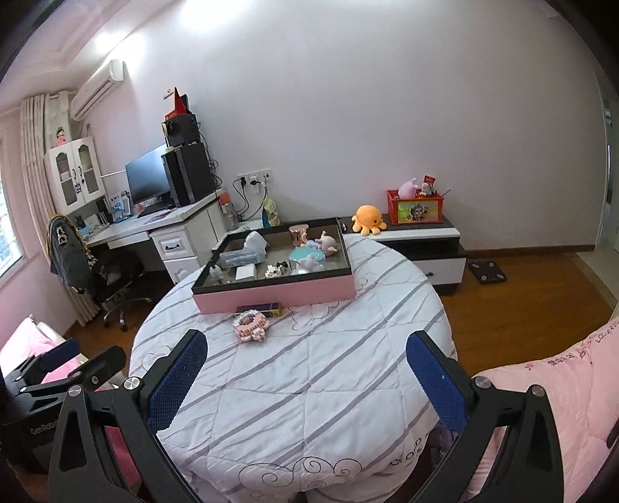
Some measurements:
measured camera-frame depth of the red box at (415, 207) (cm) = 125
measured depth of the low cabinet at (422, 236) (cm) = 116
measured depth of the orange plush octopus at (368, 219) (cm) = 126
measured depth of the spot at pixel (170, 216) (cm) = 117
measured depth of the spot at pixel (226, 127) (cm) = 135
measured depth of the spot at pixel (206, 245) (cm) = 136
